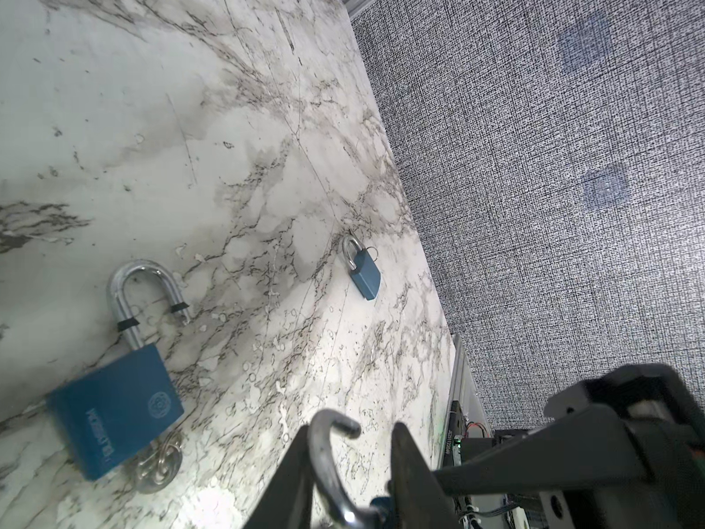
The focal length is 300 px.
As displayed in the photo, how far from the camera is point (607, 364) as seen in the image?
24.35 inches

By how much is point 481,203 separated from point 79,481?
67.4 cm

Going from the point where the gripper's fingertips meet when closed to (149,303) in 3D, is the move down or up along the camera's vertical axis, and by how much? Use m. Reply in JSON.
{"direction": "up", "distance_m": 0.035}

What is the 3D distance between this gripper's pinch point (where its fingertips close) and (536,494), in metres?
0.06

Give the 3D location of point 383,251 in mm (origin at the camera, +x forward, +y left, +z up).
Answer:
(434, -46, 17)

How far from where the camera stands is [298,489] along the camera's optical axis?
0.07 meters

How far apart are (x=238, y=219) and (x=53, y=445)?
5.52 inches

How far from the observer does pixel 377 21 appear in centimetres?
61.9

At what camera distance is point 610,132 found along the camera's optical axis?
0.53m

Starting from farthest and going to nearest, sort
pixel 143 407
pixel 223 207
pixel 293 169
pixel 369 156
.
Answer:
pixel 369 156 > pixel 293 169 > pixel 223 207 > pixel 143 407

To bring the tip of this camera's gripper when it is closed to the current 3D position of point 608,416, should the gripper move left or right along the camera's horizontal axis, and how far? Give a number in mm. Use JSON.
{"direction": "right", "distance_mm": 85}

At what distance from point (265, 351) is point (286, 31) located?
13.30 inches

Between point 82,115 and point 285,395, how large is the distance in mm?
185

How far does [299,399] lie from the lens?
0.22 m

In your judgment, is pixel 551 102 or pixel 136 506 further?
pixel 551 102

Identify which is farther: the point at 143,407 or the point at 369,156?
the point at 369,156

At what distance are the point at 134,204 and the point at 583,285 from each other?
736 mm

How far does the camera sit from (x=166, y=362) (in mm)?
146

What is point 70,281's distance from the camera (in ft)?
0.40

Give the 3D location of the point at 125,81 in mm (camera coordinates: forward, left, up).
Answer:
(165, 125, 94)

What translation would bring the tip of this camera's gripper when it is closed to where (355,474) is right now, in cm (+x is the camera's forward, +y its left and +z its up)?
(15.7, -0.4, -11.6)

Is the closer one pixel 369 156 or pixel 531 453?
pixel 531 453

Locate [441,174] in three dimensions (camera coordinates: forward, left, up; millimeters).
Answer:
(647, -195, 182)

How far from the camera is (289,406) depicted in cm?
20.6

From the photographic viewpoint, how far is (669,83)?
0.48 meters

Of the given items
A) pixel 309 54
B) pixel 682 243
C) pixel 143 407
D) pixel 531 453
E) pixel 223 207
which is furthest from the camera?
pixel 682 243

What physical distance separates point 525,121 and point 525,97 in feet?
0.13
